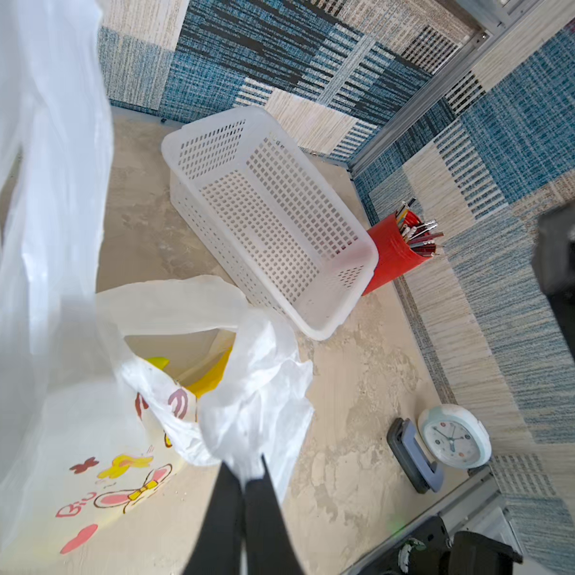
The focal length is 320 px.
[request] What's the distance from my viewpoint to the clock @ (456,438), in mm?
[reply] 578 mm
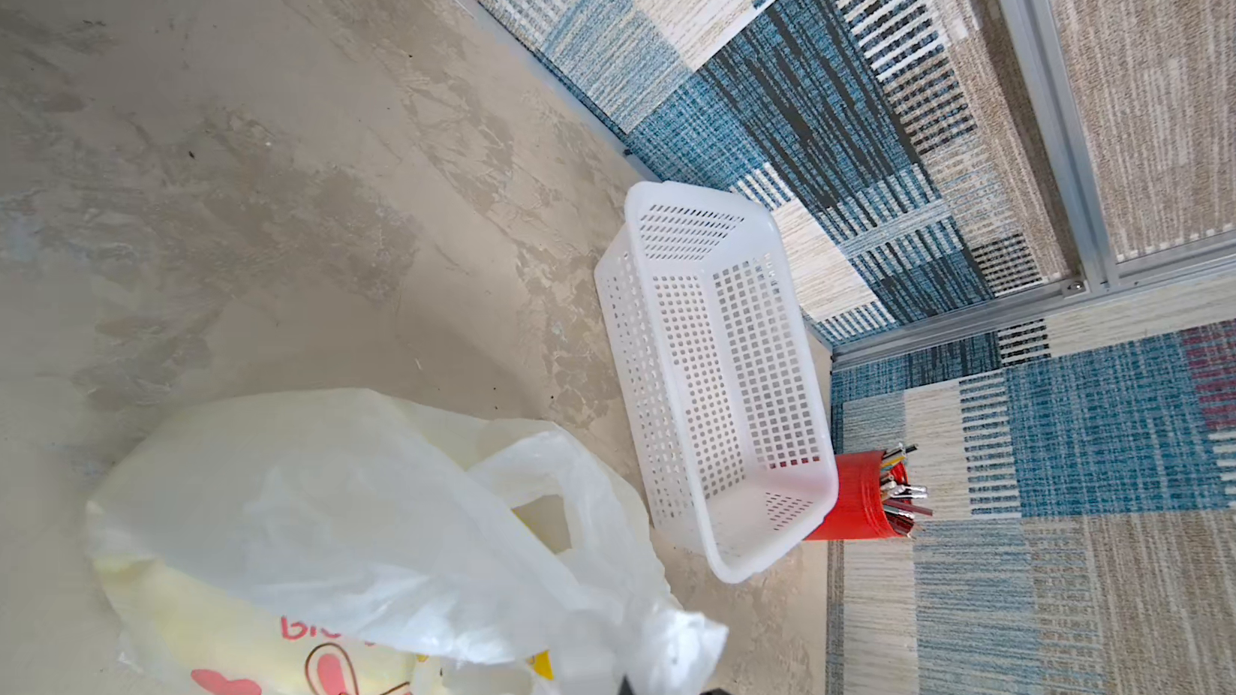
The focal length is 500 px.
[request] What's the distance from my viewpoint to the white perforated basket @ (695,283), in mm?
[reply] 662 mm
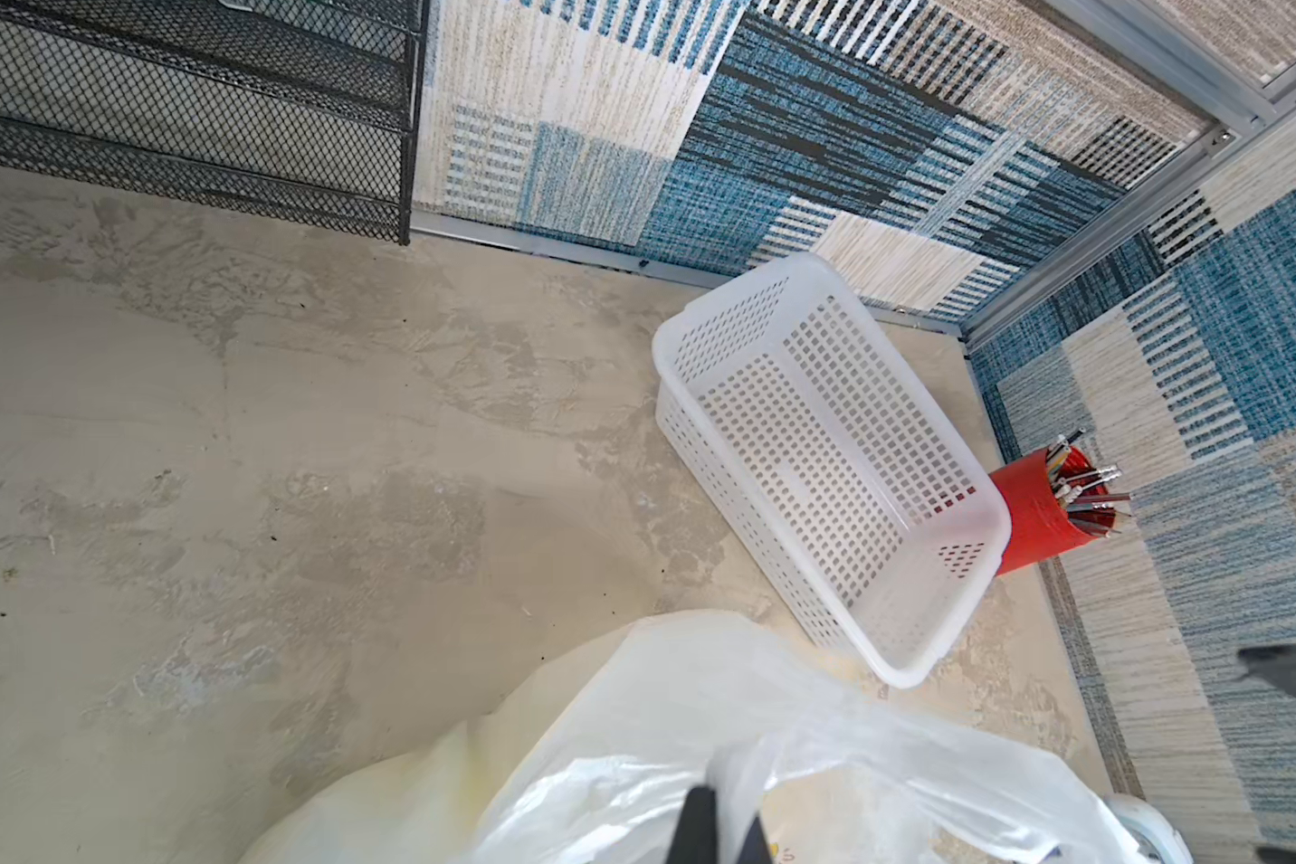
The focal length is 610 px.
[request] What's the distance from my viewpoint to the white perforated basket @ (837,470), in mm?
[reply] 688 mm
